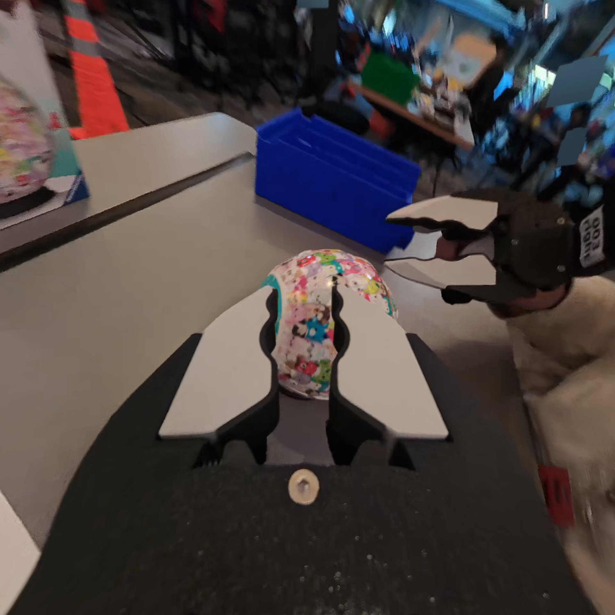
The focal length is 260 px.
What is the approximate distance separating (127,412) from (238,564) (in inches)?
1.81

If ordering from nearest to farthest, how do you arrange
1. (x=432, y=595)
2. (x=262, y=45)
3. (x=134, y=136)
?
(x=432, y=595) → (x=134, y=136) → (x=262, y=45)

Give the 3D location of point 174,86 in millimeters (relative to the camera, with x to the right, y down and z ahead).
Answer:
(-1255, -2082, 2432)

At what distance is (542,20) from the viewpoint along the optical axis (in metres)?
3.99

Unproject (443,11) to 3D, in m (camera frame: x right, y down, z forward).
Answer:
(2.095, -4.558, 3.976)

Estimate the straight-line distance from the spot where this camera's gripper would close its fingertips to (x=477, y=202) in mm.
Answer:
189

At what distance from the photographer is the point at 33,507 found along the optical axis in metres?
0.16

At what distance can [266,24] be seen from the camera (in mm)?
2470

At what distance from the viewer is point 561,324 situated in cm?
29.5

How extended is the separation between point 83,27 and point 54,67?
124.2cm

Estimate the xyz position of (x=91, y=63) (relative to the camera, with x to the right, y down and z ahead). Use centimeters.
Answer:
(-104.3, -117.9, 124.7)

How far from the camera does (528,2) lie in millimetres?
1642

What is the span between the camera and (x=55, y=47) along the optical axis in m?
2.12

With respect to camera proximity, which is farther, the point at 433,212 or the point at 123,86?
the point at 123,86

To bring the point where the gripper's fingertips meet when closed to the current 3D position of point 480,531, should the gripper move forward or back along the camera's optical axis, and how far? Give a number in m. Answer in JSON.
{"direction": "back", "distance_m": 0.100}

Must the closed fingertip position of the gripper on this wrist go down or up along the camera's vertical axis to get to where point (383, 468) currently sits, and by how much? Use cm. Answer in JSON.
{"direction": "down", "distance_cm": 4.2}

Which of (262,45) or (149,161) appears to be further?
(262,45)

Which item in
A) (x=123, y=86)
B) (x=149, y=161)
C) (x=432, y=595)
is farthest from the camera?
(x=123, y=86)

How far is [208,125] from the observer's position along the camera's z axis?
1.911ft

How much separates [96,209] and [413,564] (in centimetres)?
43.1

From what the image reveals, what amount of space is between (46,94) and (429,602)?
16.71 inches

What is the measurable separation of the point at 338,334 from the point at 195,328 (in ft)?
0.67

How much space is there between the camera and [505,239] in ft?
0.73

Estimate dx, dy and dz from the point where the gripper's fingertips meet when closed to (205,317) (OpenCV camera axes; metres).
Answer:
(-0.108, 0.020, 0.135)

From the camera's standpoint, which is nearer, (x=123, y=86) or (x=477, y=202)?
(x=477, y=202)

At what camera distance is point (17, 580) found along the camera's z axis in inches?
5.45

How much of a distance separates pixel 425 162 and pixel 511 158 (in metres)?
1.87
